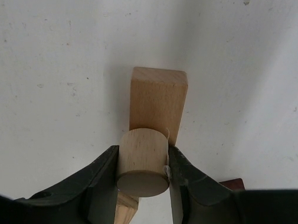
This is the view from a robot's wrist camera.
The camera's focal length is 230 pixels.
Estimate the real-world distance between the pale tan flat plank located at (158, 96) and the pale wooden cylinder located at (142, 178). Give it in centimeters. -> approximately 4.4 cm
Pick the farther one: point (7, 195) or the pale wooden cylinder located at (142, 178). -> point (7, 195)
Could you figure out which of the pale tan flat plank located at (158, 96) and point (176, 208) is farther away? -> the pale tan flat plank located at (158, 96)
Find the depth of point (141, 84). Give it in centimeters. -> approximately 12.0 cm
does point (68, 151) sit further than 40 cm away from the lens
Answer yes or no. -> no
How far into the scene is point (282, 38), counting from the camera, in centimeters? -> approximately 11.3 cm
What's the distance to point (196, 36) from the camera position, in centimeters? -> approximately 11.6 cm
